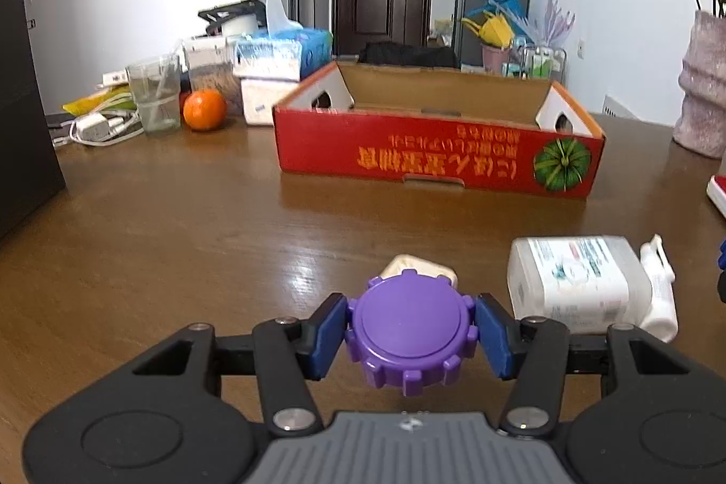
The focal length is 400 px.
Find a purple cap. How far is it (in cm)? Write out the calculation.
Pixel: (411, 332)
Edge pixels: (349, 352), (474, 310)
Size in the image = √((474 - 349)² + (352 - 310)²) = 132 px
Actual size ≈ 4.7 cm
Distance = focal length · actual size / size in the image = 400 · 4.7 / 132 = 14.2 cm
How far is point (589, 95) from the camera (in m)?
1.68
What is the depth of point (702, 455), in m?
0.04
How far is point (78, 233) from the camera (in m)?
0.29
